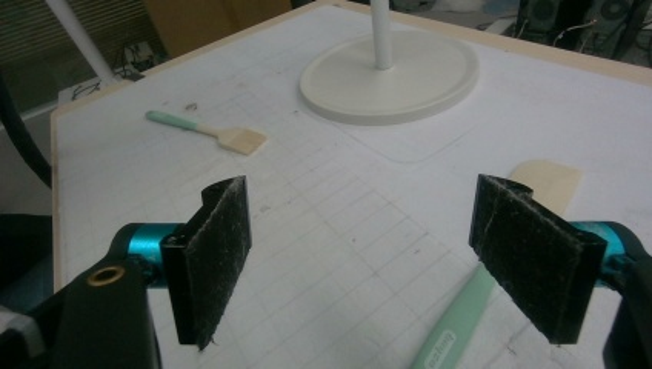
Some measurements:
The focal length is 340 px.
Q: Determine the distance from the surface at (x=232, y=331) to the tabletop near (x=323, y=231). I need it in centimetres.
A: 9.1 centimetres
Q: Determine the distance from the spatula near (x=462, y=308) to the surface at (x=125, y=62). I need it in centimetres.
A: 243.2 centimetres
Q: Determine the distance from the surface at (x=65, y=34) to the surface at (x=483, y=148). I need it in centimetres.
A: 268.6 centimetres
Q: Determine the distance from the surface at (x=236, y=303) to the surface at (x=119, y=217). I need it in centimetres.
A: 16.4 centimetres
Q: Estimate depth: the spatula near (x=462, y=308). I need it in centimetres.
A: 18.9 centimetres
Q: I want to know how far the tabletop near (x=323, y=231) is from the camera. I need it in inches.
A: 9.9 inches
